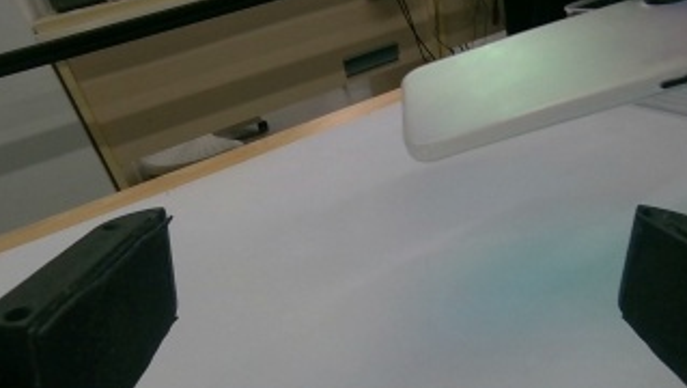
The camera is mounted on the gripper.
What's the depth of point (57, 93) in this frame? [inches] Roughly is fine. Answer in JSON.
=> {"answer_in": 49}
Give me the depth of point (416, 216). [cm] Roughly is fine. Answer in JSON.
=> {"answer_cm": 30}
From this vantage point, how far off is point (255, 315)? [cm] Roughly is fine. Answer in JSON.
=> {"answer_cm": 25}
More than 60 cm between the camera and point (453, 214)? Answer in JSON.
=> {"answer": false}
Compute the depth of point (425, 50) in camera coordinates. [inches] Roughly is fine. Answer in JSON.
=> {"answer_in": 67}
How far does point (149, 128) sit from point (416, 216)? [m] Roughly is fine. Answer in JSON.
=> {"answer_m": 1.28}
